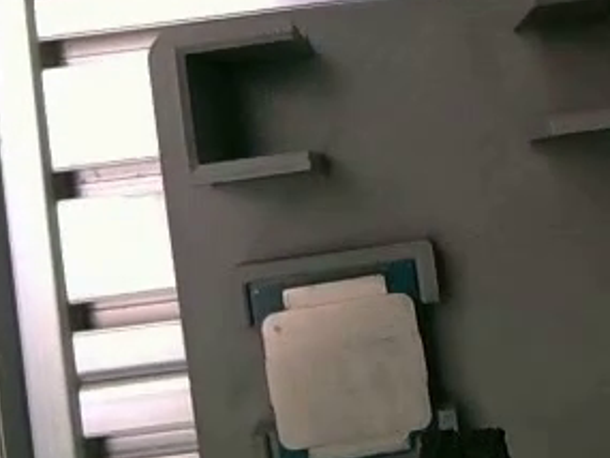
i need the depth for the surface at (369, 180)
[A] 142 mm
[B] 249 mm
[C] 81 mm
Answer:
[B] 249 mm
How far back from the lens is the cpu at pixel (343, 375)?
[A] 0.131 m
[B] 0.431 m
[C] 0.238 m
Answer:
[C] 0.238 m
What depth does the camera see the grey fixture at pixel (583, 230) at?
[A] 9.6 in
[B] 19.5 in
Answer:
[A] 9.6 in
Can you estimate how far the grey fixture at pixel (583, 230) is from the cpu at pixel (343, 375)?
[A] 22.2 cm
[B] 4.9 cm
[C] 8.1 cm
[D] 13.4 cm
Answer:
[C] 8.1 cm
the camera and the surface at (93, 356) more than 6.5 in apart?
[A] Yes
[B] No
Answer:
[A] Yes
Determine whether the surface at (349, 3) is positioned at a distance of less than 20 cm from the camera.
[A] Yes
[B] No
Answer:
[B] No
